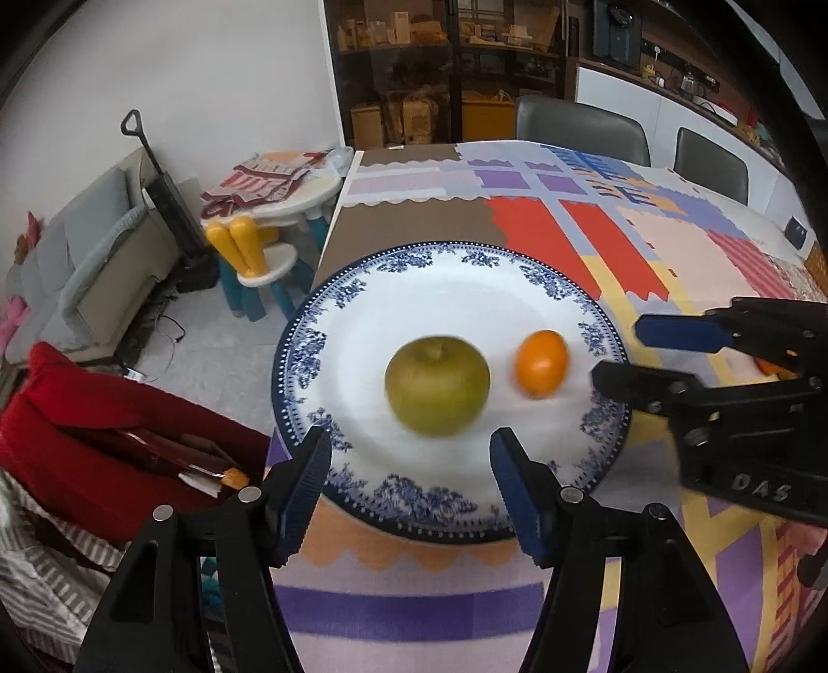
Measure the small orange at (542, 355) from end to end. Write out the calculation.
Physical size ≈ 3.7 cm
Edge pixels: (536, 399), (547, 329)
Apparent size = √((547 - 536)² + (399 - 329)²) = 71 px
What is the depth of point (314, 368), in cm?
18.1
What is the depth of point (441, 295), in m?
0.222
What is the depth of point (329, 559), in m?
0.123
